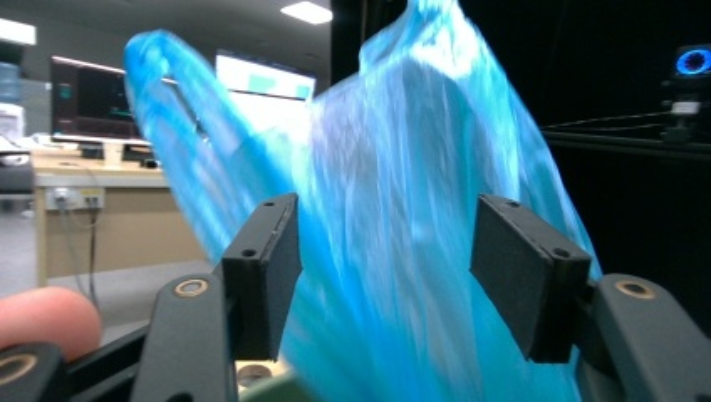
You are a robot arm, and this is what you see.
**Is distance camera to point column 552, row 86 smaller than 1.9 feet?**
No.

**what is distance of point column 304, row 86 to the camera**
About 19.1 feet.

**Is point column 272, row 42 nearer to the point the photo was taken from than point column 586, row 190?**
No.

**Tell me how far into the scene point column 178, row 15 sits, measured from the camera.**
About 17.5 feet.

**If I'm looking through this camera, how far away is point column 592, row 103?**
About 3.4 feet.

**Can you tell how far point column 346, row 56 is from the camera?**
About 5.0 feet.

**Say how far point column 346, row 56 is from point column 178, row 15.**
About 16.6 feet.

